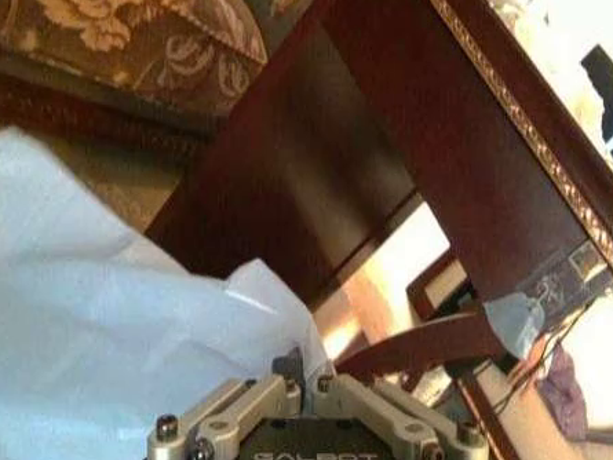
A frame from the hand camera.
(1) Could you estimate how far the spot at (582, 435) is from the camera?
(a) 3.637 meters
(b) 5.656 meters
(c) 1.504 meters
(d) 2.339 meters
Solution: (d) 2.339 meters
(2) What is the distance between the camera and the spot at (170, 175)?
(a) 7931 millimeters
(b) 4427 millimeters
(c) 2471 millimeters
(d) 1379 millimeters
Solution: (d) 1379 millimeters
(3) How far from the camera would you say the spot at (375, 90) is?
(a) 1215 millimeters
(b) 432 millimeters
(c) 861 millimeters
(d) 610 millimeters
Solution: (d) 610 millimeters
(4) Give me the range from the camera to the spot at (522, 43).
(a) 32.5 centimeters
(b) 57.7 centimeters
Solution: (b) 57.7 centimeters
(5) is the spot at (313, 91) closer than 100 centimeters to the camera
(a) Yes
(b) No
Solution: (a) Yes
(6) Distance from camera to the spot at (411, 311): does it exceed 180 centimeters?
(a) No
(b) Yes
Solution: (b) Yes
